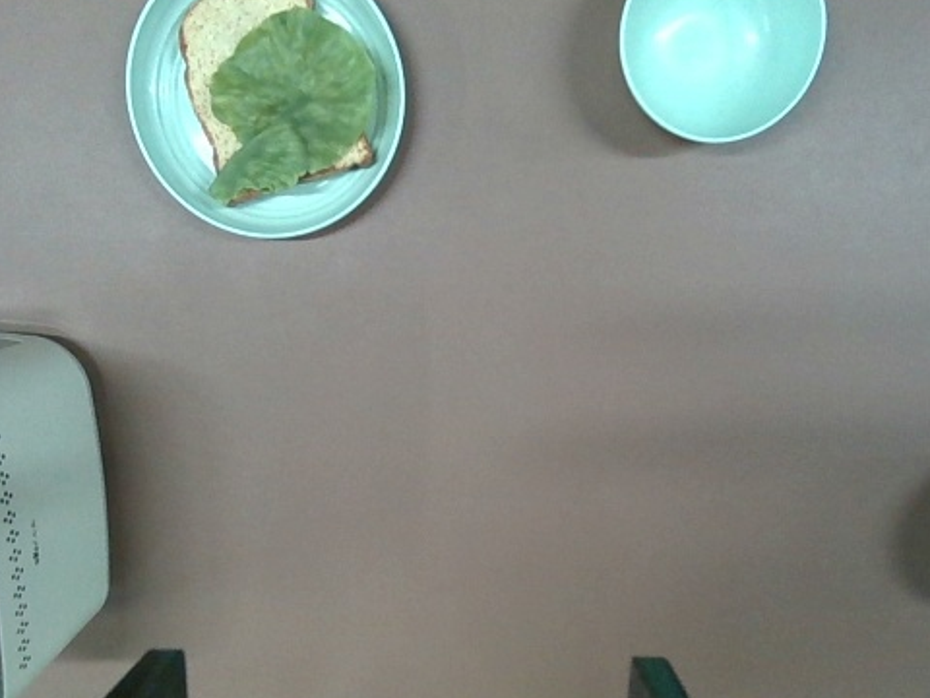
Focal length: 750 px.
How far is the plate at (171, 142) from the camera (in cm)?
53.6
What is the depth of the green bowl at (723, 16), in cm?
49.6
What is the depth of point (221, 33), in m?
0.522
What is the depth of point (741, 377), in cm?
59.6
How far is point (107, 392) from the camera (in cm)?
60.9
